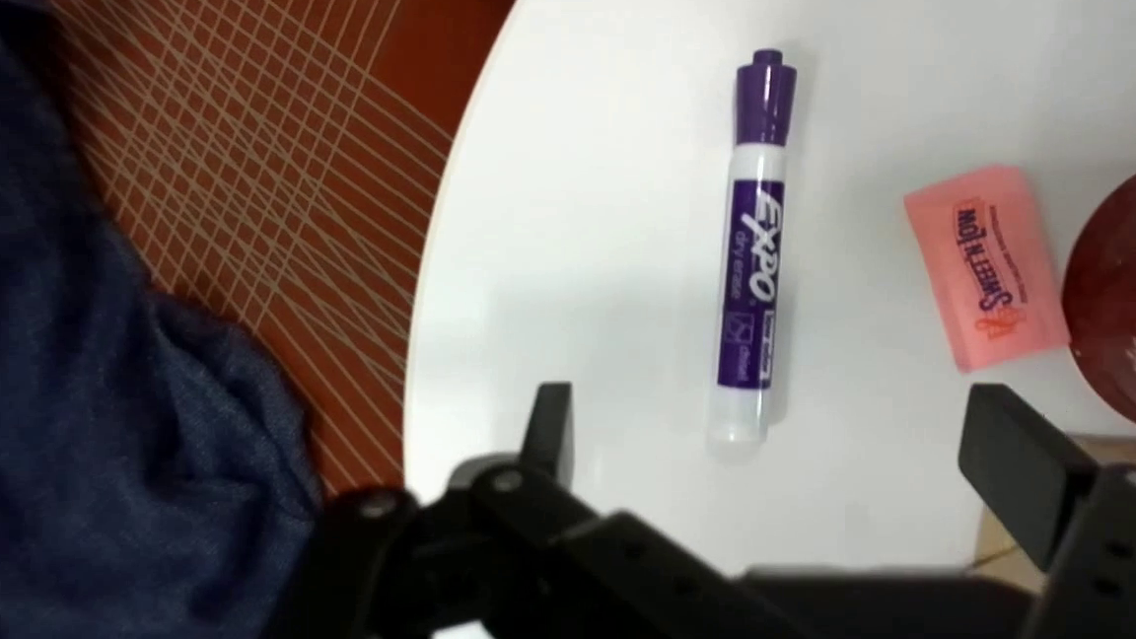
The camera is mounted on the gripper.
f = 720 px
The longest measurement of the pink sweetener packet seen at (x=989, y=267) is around 6.0 cm.
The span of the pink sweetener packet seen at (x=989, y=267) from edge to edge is 3.6 cm.
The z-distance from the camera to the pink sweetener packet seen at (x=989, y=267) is 22.0 cm.
